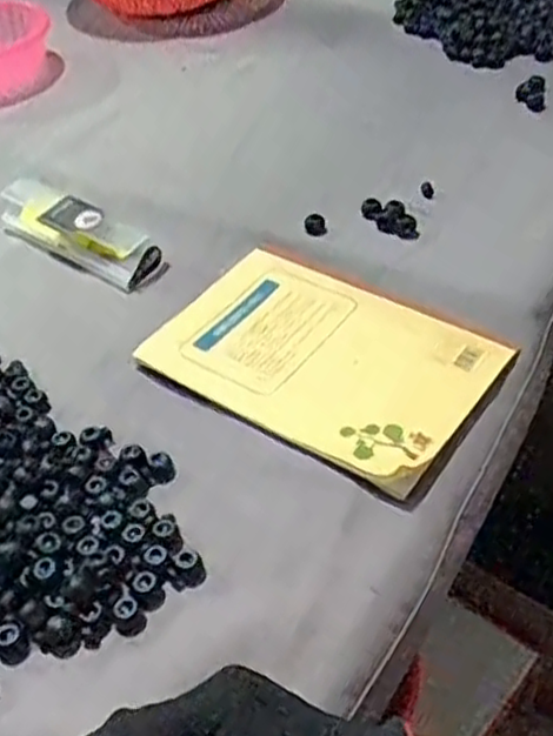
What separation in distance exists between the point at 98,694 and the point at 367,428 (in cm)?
20.5

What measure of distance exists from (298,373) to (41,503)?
0.176 meters

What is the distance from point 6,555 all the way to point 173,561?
0.283ft

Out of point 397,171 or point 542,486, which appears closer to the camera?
point 397,171

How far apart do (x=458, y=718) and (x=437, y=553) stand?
0.403m

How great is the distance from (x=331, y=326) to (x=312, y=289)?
0.045 meters

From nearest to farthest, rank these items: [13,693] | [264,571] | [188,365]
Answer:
[13,693] < [264,571] < [188,365]

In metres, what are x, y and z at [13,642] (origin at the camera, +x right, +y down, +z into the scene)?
(-0.129, 0.134, 0.406)

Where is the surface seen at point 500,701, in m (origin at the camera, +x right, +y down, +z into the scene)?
(0.205, 0.306, 0.764)

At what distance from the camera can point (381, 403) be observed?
1.646ft

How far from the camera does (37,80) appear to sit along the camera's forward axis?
92.9 cm

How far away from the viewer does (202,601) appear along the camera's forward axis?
0.420 m

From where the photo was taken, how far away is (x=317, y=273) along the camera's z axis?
1.960 feet

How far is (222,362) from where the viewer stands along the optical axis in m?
0.547

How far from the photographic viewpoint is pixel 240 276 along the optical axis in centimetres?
60.8

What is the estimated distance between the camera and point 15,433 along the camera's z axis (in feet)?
1.639

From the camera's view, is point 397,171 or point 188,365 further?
point 397,171

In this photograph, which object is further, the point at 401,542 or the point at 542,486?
the point at 542,486

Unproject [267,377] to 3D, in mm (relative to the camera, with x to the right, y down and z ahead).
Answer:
(-6, 6, 530)

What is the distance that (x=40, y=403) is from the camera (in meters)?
0.532

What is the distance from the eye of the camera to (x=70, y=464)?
486mm

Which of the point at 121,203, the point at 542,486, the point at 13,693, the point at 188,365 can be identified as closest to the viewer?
the point at 13,693

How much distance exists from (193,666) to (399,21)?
2.586 feet
